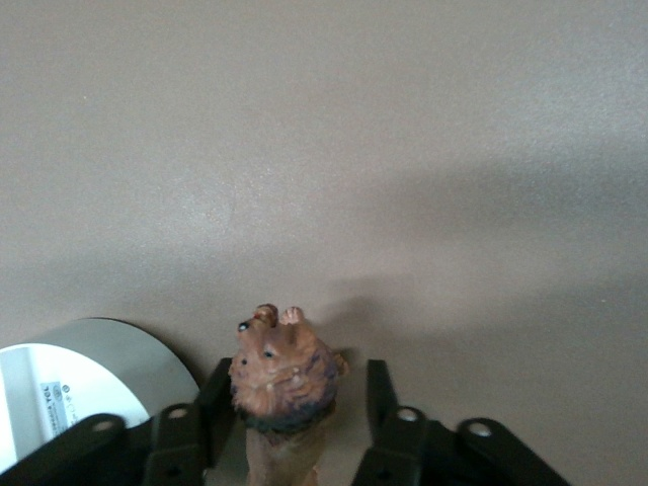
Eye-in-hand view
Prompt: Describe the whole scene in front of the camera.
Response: A painted, orange-brown animal figurine sits between two black gripper fingers at the bottom of the view. To its left is a rounded white and grey object with a printed label, partly cut off by the edge of the photo. The rest of the view is a plain, slightly shiny grey-beige surface with soft shadows.

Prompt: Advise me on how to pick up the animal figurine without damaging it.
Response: Grip it gently around the body with light, even pressure, keeping clear of the small raised details on its head.

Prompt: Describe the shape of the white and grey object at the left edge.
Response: The part in view is rounded, with a curved outer edge like that of a disc or short cylinder.

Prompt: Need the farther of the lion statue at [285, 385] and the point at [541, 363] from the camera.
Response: The point at [541, 363]

